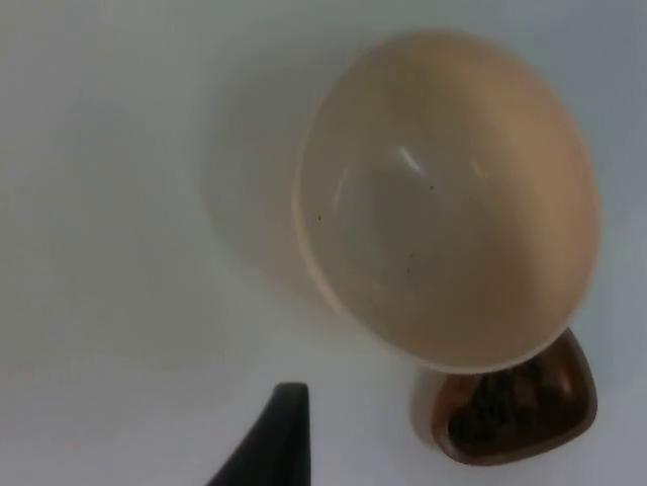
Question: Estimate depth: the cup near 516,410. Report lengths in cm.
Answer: 32.5 centimeters

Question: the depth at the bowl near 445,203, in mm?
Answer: 337 millimeters

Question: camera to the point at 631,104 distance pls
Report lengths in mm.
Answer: 397 millimeters

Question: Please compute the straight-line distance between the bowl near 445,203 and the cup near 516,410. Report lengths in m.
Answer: 0.115 meters

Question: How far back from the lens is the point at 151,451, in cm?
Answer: 26.8 centimeters

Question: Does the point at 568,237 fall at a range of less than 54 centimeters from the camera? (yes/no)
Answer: Yes

